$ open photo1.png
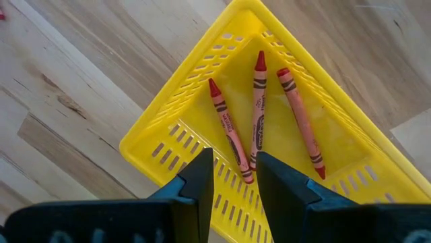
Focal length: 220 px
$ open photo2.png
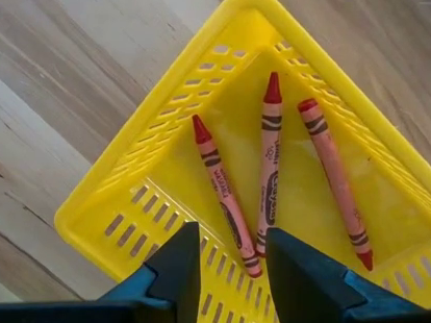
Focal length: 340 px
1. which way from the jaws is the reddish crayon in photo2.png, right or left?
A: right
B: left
A
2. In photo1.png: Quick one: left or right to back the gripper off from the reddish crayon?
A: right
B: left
B
